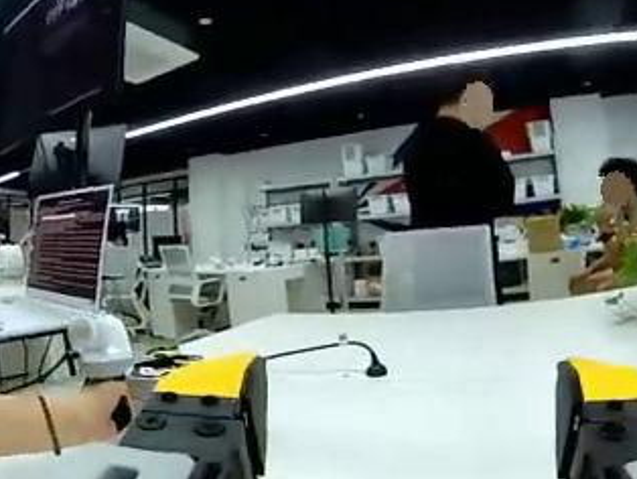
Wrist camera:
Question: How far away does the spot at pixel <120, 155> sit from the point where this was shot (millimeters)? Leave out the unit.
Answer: 1982

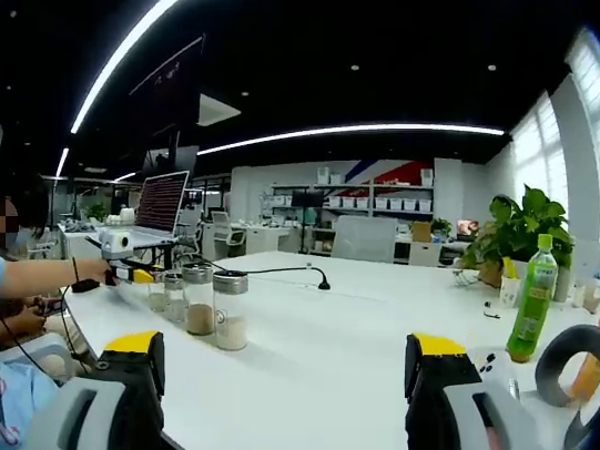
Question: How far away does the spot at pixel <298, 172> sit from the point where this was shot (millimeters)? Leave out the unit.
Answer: 5843

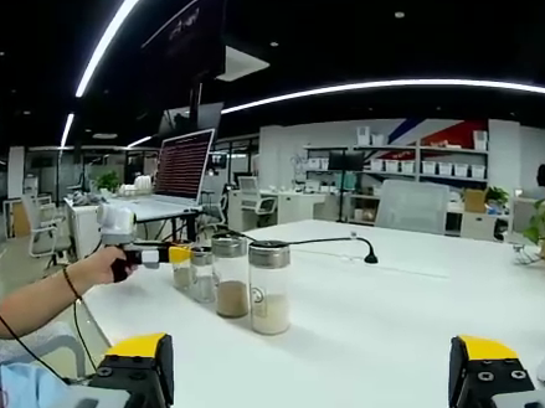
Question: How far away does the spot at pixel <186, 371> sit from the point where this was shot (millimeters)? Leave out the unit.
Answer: 240

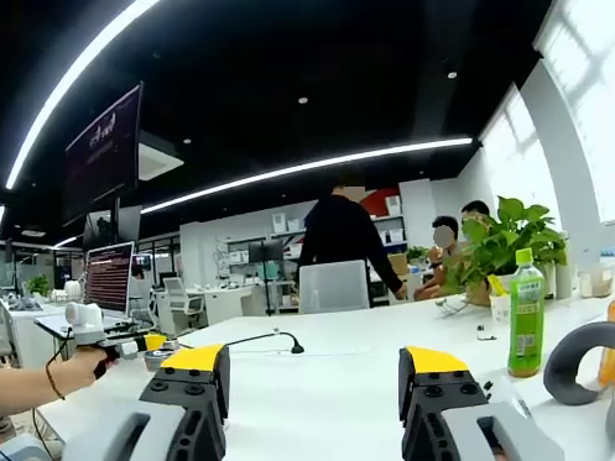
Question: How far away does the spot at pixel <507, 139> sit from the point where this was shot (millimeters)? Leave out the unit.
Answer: 2579

